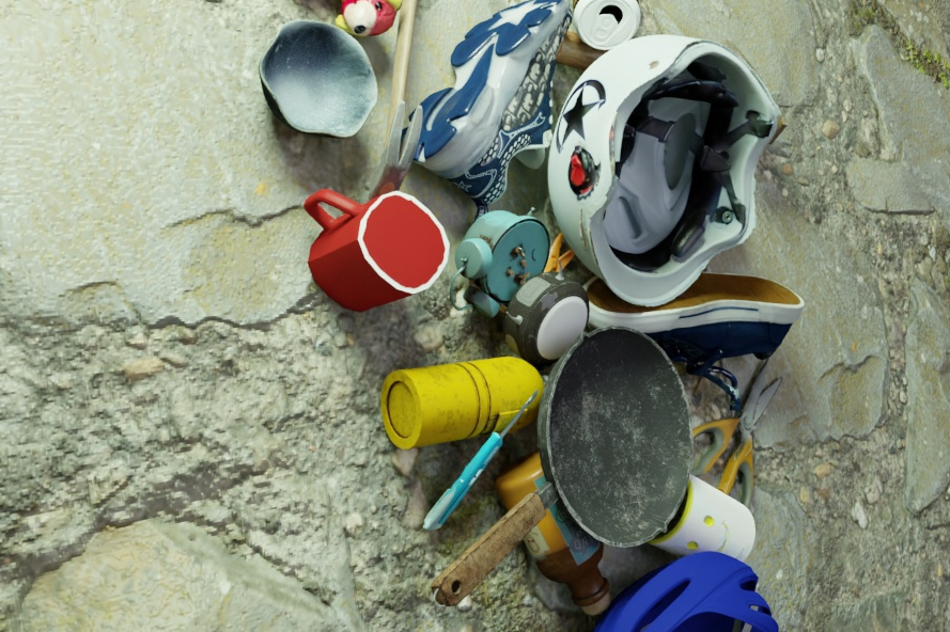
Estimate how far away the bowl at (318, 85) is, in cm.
87.2
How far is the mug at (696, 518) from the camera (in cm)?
101.9
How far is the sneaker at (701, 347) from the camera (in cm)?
107.7
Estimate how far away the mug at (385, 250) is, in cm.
84.8
